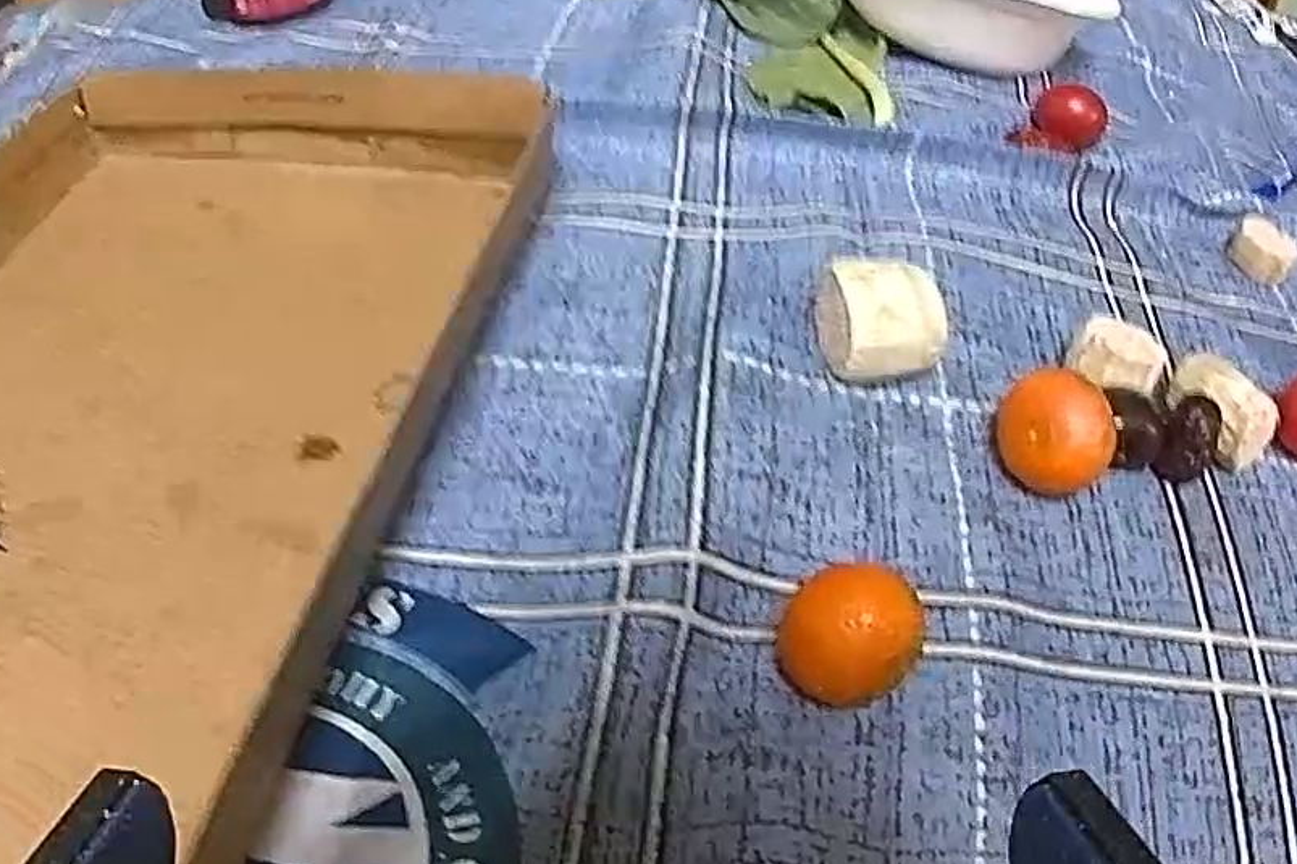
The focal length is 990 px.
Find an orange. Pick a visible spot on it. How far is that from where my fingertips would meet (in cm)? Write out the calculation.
Where the fingertips would meet: at (593, 745), depth ~ 13.1 cm
Orange: at (855, 620), depth ~ 19.4 cm
Ahead = object depth - fingertip depth = 19.4 - 13.1 = 6.3 cm
Right of the fingertips ~ 5.2 cm
Down from the fingertips ~ -0.8 cm
Straight-line distance = sqrt(ahead**2 + right**2 + down**2) = sqrt(6.3**2 + 5.2**2 + (-0.8)**2) = 8.2 cm
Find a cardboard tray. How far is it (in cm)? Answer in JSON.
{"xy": [65, 496], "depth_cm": 24.1}
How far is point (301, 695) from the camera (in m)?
0.194
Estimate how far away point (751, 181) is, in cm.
34.4
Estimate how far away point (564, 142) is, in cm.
35.7
